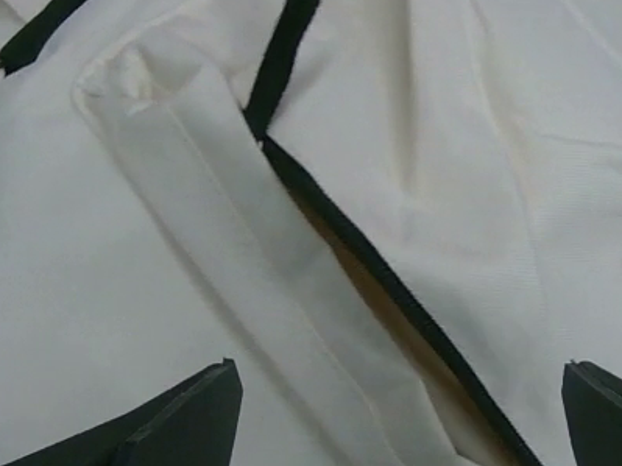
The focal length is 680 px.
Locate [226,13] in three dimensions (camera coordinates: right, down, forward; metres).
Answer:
(-0.028, -0.075, 0.234)

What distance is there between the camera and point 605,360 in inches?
8.25

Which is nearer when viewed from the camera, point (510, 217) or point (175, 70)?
point (510, 217)

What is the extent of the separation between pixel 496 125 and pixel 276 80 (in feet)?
0.218

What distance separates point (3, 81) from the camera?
0.794ft

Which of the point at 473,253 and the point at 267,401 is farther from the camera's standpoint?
the point at 267,401

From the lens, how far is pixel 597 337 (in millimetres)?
210

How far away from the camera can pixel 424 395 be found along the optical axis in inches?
7.57

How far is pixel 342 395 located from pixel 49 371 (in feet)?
0.293

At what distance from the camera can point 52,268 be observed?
0.723ft

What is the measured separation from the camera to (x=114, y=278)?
22.0 cm

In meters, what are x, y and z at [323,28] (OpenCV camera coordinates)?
(0.005, -0.066, 0.217)

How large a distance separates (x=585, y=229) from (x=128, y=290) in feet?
0.473

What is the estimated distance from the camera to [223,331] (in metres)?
0.220

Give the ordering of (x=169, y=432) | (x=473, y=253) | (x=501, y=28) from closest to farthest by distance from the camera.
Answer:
(x=169, y=432) → (x=473, y=253) → (x=501, y=28)

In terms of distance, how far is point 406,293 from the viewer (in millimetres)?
180

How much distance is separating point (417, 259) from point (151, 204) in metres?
0.089

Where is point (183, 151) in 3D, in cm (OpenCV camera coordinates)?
(-3.7, -2.5, 21.1)

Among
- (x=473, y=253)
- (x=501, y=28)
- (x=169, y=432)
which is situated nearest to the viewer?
(x=169, y=432)

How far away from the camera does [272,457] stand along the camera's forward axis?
22.0 centimetres

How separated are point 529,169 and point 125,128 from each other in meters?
0.125

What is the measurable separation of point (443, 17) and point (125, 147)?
108 mm
